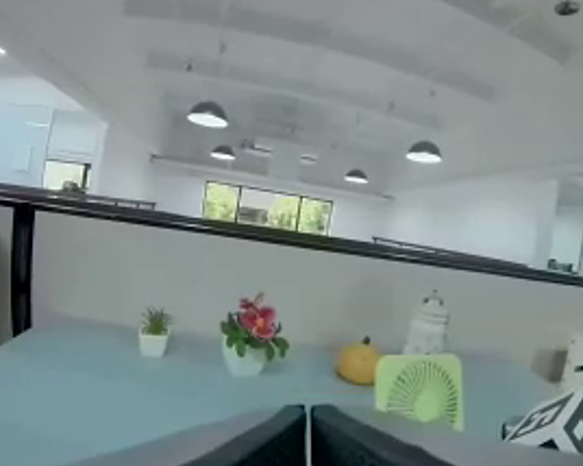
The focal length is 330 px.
[request] Give me the range from the camera to the spot at pixel (397, 207).
[a] 21.17m [b] 6.13m [c] 9.27m [d] 14.00m
[reply] b
[request] The spot at pixel (129, 338) is how far from the camera?
[a] 0.62m [b] 1.32m [c] 2.80m [d] 0.29m
[reply] a
[request] what depth is the spot at pixel (277, 53) at
[a] 2.26m [b] 4.27m [c] 1.20m
[reply] b
[request] How far do you reckon the spot at pixel (266, 38) is from the spot at pixel (316, 310)?
[a] 4.26m [b] 2.58m
[reply] a
[request] Which is at less depth: the spot at pixel (505, 27) or the spot at pixel (316, 310)?
[a] the spot at pixel (505, 27) [b] the spot at pixel (316, 310)
[reply] b
[request] Of the spot at pixel (266, 38) and the spot at pixel (307, 140), which is a longer way from the camera?
[a] the spot at pixel (266, 38) [b] the spot at pixel (307, 140)
[reply] b
